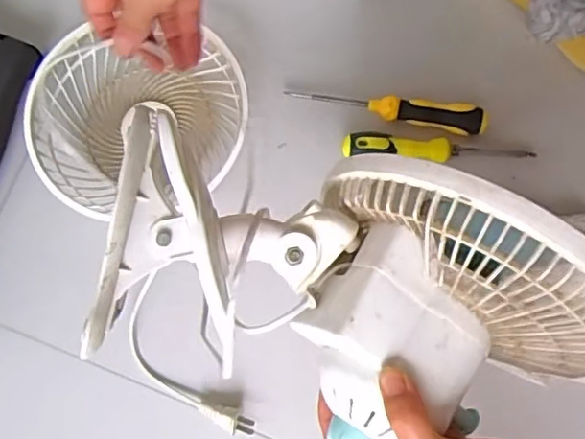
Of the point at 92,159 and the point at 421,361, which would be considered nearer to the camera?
the point at 421,361

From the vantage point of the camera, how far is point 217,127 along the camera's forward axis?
624 mm

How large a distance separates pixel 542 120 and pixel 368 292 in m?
0.421

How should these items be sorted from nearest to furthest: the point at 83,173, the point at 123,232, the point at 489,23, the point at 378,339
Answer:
the point at 123,232 → the point at 378,339 → the point at 83,173 → the point at 489,23

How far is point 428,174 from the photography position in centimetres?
31.5

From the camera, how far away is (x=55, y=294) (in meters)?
0.680

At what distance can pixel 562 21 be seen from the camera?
57.3 centimetres

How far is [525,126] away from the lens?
25.30 inches

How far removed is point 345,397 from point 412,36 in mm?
503

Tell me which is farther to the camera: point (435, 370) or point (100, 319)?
point (435, 370)

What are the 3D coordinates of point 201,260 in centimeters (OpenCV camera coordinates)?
(-4.8, 2.1, 32.0)

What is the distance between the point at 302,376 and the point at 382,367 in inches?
10.39

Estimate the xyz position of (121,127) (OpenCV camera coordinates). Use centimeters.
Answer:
(-17.6, -9.4, 62.7)

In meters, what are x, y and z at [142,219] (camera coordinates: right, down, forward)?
(-0.078, 0.000, 0.314)

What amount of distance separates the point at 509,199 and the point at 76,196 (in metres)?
0.423

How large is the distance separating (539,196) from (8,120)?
0.534 metres

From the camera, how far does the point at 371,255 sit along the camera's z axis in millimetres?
339

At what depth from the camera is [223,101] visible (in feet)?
2.040

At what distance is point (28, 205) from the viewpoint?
64.7 centimetres

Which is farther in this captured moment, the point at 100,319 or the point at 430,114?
the point at 430,114

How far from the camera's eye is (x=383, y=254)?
1.097 feet

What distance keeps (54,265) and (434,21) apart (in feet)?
1.701

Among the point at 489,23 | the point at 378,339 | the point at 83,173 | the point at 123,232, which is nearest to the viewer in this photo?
the point at 123,232
